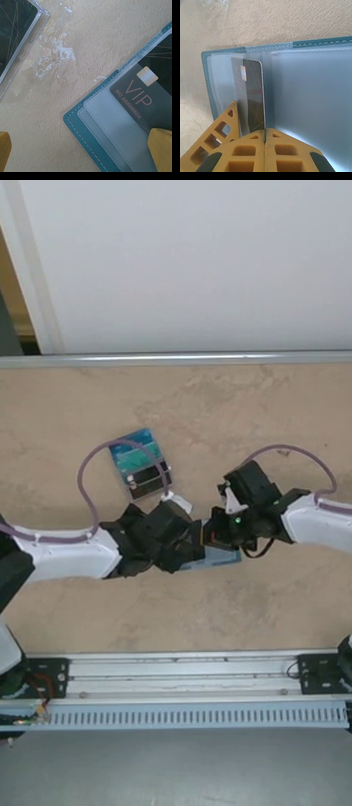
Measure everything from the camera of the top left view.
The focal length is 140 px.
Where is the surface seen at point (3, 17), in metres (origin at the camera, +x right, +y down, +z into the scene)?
(-0.069, -0.057, 0.110)

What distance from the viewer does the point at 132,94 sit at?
100 mm

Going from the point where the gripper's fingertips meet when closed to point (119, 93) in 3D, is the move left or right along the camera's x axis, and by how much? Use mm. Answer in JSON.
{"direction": "right", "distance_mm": 29}

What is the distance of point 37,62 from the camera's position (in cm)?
13.1

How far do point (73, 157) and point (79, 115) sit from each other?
0.111ft

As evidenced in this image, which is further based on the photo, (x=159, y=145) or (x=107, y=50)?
(x=107, y=50)

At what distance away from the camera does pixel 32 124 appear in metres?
0.122

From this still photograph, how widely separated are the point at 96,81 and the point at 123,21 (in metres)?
0.056

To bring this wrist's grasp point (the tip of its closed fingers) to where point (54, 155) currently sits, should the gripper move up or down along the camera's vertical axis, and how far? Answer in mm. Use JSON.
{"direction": "down", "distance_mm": 24}

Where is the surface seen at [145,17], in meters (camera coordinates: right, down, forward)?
(0.049, -0.057, 0.116)

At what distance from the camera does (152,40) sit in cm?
10.9

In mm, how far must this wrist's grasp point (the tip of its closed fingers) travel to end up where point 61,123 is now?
28

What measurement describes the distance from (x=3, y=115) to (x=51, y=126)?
2.08 inches

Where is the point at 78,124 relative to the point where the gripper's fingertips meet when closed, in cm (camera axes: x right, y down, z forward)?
(0.0, -0.4, 1.4)

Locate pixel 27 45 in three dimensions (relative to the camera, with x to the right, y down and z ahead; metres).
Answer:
(-0.058, -0.041, 0.136)

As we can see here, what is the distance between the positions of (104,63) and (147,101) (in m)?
0.043

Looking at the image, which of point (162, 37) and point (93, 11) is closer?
point (162, 37)

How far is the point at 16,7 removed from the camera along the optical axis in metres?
0.115

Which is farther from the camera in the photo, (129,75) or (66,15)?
(66,15)

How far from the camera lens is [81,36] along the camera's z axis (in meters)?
0.126

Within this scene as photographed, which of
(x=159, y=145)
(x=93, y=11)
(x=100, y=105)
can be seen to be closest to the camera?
(x=159, y=145)

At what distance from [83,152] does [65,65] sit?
0.075m

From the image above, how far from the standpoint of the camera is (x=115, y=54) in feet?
0.382

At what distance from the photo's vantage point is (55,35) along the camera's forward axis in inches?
5.19

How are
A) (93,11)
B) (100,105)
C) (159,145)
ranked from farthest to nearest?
(93,11)
(100,105)
(159,145)

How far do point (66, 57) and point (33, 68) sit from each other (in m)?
0.034

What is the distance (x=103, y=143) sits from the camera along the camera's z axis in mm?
102
